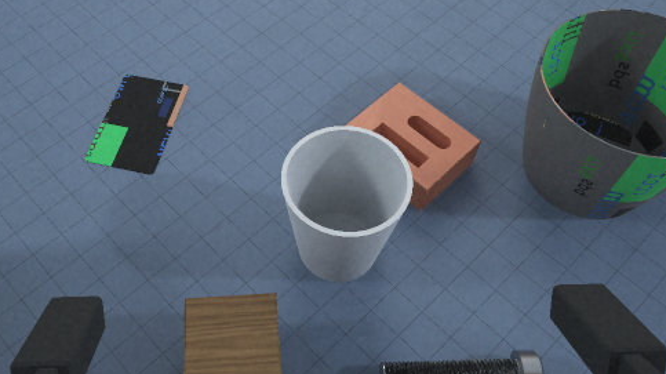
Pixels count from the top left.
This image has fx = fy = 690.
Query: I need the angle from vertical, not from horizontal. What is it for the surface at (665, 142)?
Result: about 12°
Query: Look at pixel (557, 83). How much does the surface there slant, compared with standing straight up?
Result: about 11°
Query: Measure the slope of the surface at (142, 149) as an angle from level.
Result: about 0°
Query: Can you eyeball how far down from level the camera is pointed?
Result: about 58°
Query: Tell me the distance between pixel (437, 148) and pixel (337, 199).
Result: about 8 centimetres
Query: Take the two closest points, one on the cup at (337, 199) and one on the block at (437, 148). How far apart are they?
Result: about 3 centimetres
